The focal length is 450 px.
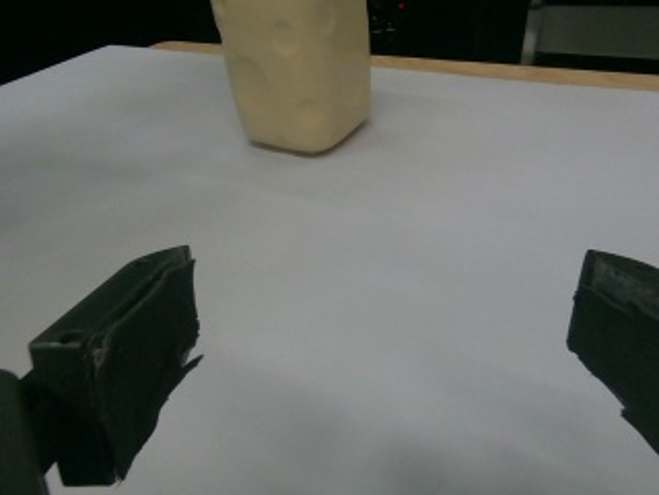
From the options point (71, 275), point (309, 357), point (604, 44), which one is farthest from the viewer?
point (604, 44)

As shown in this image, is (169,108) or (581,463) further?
(169,108)

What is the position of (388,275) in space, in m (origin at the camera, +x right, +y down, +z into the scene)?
(0.029, 0.014, 0.221)

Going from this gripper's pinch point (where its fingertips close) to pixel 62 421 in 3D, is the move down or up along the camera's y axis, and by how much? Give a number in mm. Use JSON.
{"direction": "down", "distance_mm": 16}

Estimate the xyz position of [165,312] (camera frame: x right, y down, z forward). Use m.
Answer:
(-0.029, 0.012, 0.080)

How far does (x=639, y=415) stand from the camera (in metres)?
0.075

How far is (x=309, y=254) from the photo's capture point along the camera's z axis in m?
0.239

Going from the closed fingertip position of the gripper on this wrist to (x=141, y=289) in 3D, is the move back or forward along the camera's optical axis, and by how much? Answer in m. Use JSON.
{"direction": "back", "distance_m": 0.037}

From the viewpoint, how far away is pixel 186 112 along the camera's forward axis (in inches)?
16.17

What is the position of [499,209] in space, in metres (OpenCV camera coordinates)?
(0.096, -0.021, 0.251)

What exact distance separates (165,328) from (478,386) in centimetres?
12.9

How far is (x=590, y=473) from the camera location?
14.1cm

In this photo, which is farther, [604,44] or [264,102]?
[604,44]

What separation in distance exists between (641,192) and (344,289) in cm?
18.0

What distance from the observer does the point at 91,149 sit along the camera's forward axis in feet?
1.218

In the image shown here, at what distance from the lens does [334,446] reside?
157mm

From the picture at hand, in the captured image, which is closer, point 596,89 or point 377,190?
point 377,190

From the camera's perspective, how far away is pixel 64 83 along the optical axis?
516 millimetres

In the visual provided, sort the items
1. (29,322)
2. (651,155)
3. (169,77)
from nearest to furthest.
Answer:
1. (29,322)
2. (651,155)
3. (169,77)

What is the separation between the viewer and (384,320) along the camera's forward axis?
19.9 cm

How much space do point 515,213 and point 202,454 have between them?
0.644 ft

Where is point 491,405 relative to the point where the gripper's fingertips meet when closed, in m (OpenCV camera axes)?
(0.049, 0.049, 0.050)

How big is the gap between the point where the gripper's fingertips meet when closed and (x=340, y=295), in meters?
0.102

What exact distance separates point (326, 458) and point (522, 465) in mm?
65

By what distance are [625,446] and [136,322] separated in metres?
0.159

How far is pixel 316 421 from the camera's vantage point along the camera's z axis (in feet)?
0.542

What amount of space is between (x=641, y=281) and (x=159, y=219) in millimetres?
261
